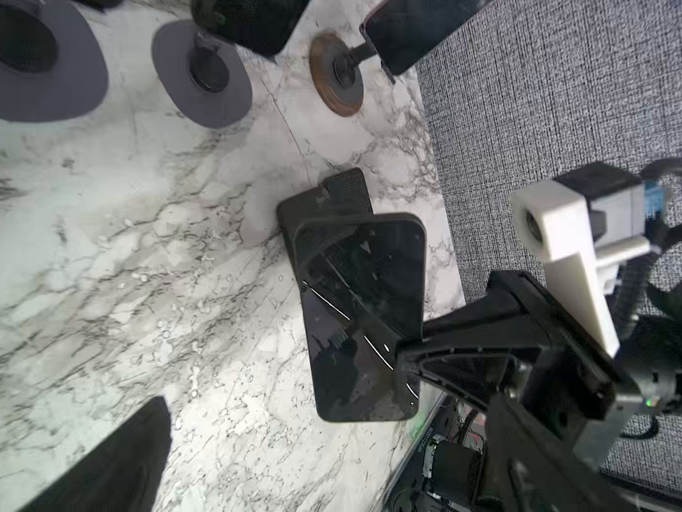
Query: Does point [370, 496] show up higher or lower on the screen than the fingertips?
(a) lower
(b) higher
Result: (a) lower
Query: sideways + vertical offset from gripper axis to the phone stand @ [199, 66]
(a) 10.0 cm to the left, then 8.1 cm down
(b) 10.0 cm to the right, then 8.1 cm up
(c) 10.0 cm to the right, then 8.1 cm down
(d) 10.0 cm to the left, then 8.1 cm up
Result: (d) 10.0 cm to the left, then 8.1 cm up
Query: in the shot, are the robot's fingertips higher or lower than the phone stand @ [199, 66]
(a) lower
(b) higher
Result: (a) lower
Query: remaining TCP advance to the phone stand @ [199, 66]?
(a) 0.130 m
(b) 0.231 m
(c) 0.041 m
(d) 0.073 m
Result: (b) 0.231 m
